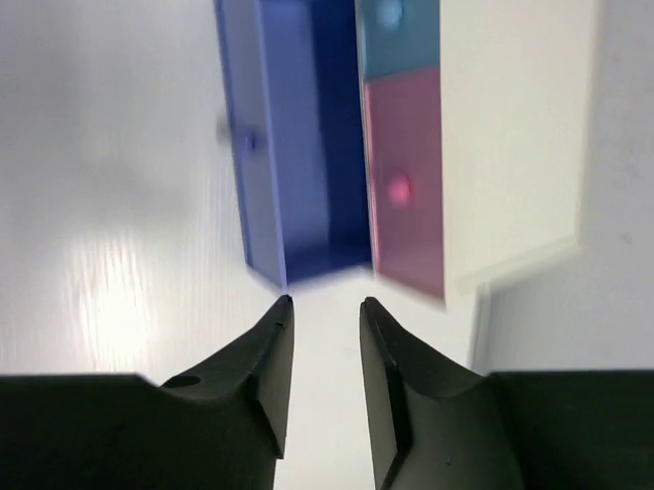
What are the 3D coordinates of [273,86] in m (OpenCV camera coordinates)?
(-0.052, -0.139, 0.340)

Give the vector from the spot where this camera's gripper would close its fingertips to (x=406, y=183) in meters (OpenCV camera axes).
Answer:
(0.054, -0.069, 0.137)

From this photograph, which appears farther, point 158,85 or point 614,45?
point 614,45

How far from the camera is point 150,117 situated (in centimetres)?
29.6

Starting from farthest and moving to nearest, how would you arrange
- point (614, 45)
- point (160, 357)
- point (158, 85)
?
point (614, 45)
point (160, 357)
point (158, 85)

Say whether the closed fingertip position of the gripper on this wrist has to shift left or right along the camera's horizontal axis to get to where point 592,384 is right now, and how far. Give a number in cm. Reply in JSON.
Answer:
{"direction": "right", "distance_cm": 2.5}

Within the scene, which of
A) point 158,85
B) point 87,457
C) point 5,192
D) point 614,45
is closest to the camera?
point 87,457

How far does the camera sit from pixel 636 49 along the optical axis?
17.61 inches

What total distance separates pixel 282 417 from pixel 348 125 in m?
0.319

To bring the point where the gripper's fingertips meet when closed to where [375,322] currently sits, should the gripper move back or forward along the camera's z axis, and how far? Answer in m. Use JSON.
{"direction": "back", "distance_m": 0.030}

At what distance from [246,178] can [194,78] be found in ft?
0.279

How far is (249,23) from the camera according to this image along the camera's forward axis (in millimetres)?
275

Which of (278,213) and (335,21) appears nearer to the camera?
(278,213)

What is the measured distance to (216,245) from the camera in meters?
0.342

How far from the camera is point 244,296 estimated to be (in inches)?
14.39

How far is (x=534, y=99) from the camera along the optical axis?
283mm

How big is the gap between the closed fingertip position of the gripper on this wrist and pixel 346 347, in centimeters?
30.7

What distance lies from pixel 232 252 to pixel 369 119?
0.526ft

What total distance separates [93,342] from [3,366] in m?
0.055

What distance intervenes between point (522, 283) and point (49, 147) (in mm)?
576

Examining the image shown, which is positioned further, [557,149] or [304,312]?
[304,312]

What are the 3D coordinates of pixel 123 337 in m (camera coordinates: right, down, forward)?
(-0.168, 0.069, 0.317)

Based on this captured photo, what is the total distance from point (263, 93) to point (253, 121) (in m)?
0.026

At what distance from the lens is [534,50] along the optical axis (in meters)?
0.272

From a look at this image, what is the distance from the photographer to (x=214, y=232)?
1.113 ft

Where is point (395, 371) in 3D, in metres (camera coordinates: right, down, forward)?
(0.013, 0.025, 0.084)

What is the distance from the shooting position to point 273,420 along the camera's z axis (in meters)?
0.098
